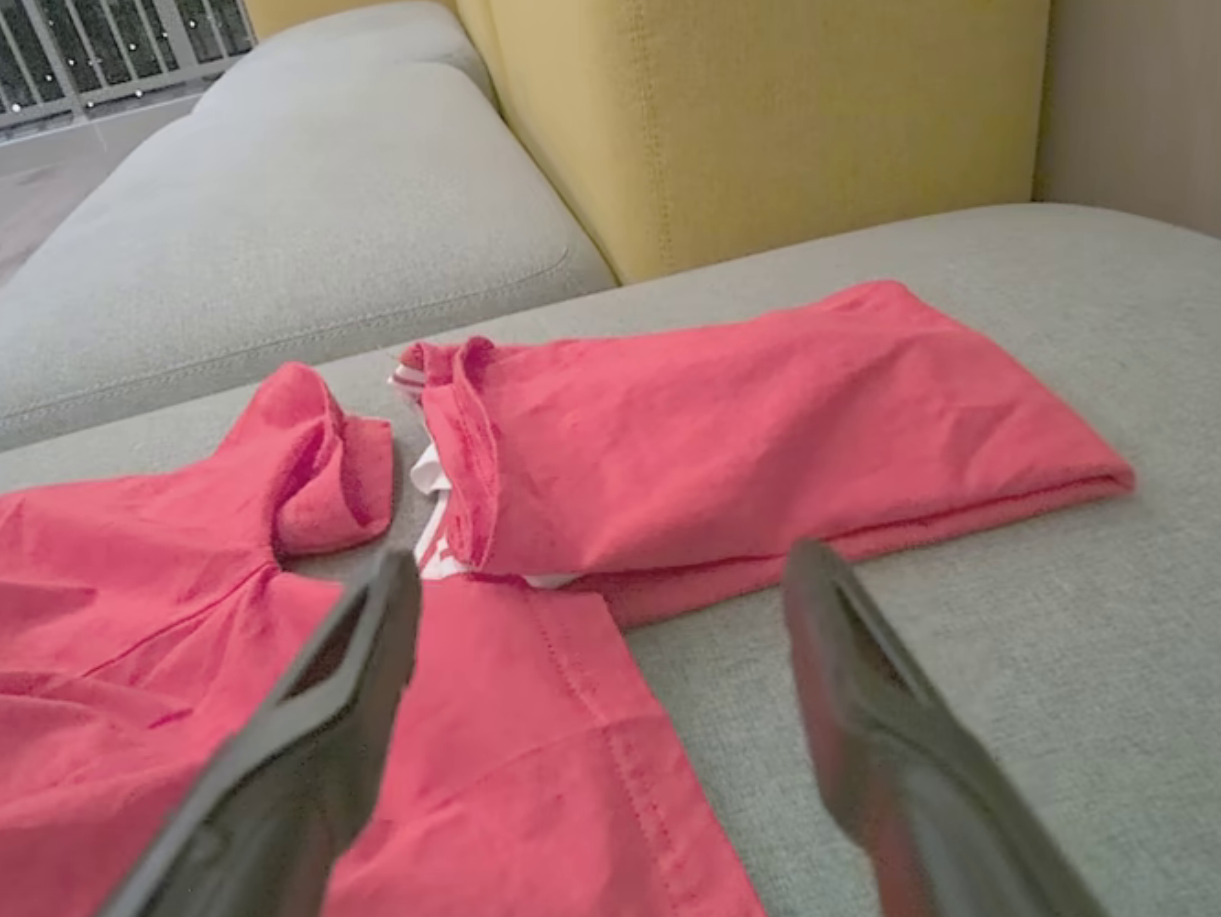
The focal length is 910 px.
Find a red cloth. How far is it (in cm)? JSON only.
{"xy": [833, 420], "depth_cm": 28.2}
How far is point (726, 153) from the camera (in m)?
0.61
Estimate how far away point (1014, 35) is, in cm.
60.4
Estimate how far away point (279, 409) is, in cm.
36.6
